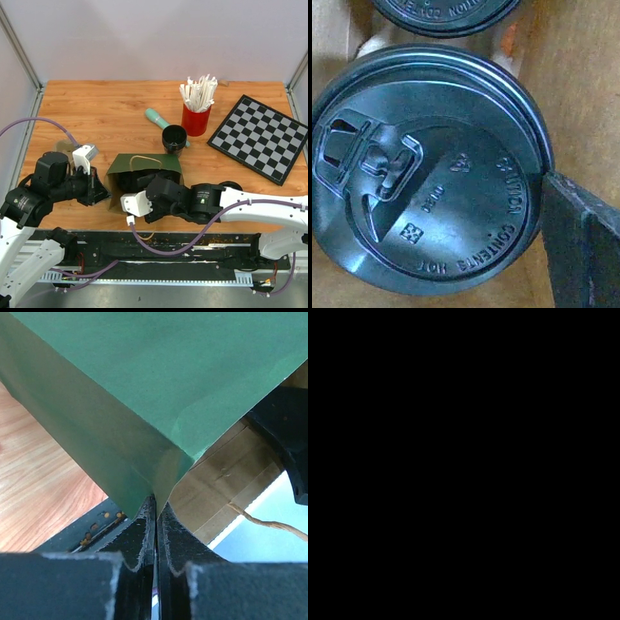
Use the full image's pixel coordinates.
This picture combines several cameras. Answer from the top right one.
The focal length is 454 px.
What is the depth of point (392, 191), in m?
0.144
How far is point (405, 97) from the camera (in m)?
0.137
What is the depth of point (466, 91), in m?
0.135
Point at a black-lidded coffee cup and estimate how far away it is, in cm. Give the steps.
Pixel: (426, 170)
Endpoints: (426, 46), (426, 294)
Size in the image = 294 - 46 = 248 px
Real size ≈ 8.2 cm
Depth = focal length * real size / size in the image = 454 * 8.2 / 248 = 15.0 cm
